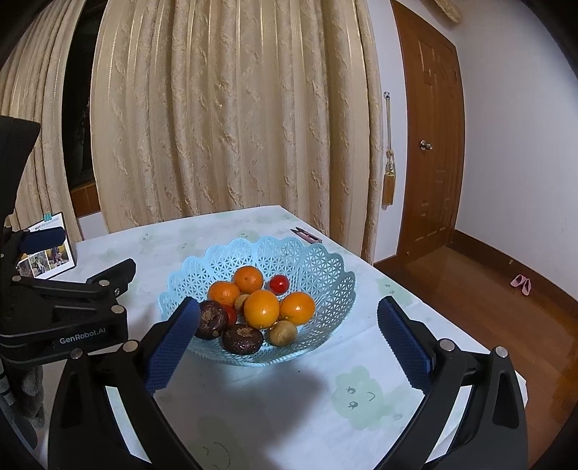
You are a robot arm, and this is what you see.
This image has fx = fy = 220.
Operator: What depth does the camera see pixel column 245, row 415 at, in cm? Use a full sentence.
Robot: Relative to the camera, pixel column 245, row 415 sits at a depth of 13.6 centimetres.
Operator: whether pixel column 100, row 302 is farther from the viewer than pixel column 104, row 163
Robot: no
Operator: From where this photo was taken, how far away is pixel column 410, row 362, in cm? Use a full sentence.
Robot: Looking through the camera, pixel column 410, row 362 is about 6.7 centimetres away.
